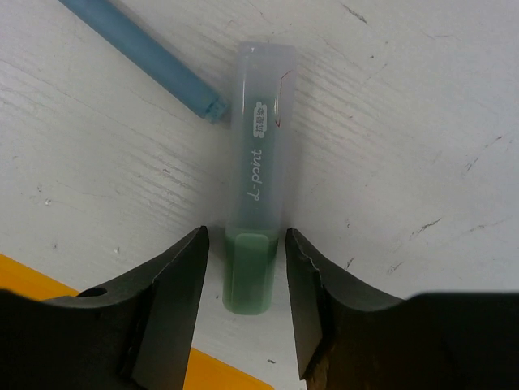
The width of the green highlighter is 21 millimetres.
The estimated length of the green highlighter is 115 millimetres.
Measured point to point, the green highlighter seen at (265, 83) and the marker seen at (109, 22) are 61 millimetres apart.
